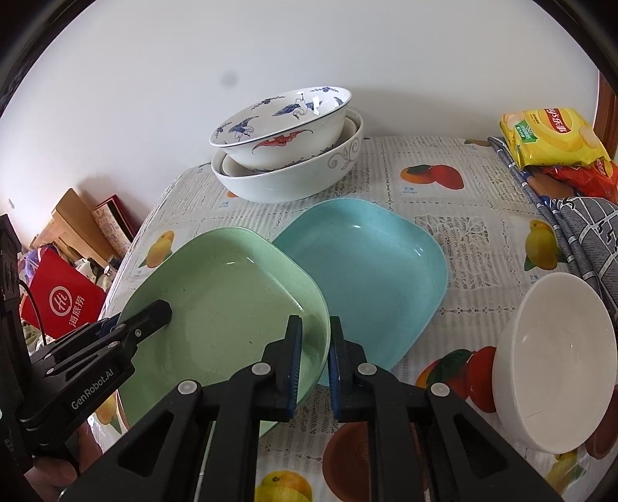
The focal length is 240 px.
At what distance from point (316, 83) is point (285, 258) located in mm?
322

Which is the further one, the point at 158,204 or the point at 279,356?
the point at 158,204

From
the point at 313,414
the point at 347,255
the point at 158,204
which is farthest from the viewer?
the point at 158,204

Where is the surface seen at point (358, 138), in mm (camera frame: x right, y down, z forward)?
(47, -132, 225)

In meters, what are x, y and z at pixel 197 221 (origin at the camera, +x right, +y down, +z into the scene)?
(-0.167, -0.060, 0.310)

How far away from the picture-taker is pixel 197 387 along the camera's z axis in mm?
63

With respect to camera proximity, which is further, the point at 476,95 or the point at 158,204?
the point at 158,204

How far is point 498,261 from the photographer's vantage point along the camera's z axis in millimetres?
177

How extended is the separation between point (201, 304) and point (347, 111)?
28.3 cm

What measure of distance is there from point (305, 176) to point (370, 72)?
232mm

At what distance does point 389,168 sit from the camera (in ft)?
0.930

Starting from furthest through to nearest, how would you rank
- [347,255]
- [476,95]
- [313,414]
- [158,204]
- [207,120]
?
1. [158,204]
2. [207,120]
3. [476,95]
4. [347,255]
5. [313,414]

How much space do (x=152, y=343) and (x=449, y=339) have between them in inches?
8.78

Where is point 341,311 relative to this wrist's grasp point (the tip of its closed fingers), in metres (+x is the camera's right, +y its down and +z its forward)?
(0.021, 0.002, 0.058)

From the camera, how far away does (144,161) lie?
429 mm

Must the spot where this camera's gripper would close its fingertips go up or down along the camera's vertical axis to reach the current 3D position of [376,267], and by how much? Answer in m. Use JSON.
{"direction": "up", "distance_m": 0.033}

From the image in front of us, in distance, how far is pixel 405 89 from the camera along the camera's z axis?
0.914 feet

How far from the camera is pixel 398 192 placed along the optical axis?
25.1 centimetres

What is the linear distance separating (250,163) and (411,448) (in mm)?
266

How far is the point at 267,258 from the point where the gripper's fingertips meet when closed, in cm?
5.4

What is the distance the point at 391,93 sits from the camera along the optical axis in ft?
0.950

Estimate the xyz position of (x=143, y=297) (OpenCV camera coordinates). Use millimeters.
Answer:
(-132, 26, 148)

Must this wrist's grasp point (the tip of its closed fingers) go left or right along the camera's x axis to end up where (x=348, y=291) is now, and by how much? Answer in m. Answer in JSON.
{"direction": "right", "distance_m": 0.028}

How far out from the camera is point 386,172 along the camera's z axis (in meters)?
0.280

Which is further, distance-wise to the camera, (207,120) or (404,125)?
(207,120)

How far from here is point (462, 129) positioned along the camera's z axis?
0.302m

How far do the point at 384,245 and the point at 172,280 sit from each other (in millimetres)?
180
